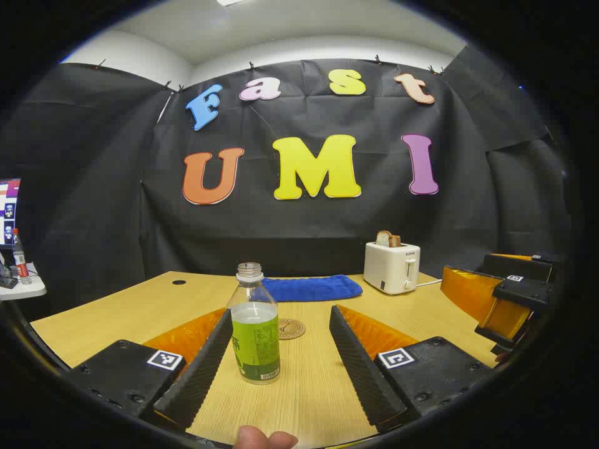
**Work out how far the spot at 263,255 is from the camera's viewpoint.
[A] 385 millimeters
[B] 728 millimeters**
B

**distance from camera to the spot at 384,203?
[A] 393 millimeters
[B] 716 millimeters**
B

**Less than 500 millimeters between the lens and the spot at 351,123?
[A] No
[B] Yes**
A

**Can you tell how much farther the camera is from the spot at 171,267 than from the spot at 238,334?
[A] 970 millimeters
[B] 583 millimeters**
B

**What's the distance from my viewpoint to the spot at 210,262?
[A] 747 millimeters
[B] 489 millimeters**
A

